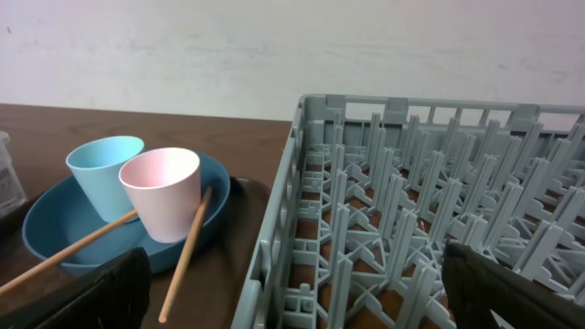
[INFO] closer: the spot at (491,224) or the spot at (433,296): the spot at (433,296)
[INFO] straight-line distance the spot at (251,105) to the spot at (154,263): 0.421 m
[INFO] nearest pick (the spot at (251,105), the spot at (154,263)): the spot at (154,263)
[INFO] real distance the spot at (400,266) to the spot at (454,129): 0.260 m
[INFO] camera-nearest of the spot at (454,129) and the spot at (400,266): the spot at (400,266)
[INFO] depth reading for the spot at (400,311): 0.231 m
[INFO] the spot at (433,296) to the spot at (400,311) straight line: 0.045 m
